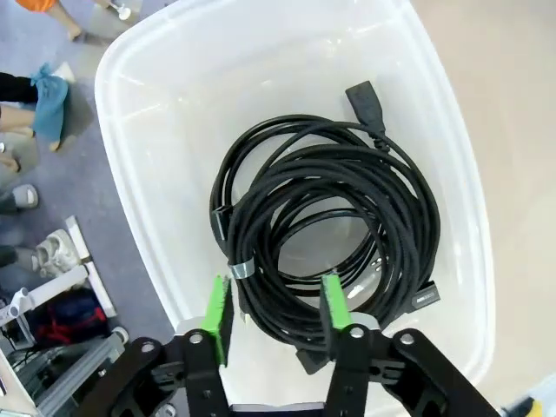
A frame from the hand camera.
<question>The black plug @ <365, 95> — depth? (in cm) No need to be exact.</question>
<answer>The camera is 24 cm from the black plug @ <365, 95>.</answer>
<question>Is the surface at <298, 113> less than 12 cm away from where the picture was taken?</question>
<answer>no</answer>
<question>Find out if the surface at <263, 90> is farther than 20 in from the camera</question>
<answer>no</answer>
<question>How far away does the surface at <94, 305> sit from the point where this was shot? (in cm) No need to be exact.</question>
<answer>I'd say 125 cm.</answer>
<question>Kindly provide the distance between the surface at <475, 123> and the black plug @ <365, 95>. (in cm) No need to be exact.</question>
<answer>Best guess: 13 cm.</answer>
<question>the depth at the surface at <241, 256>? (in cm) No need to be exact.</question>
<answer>Estimated at 23 cm.</answer>
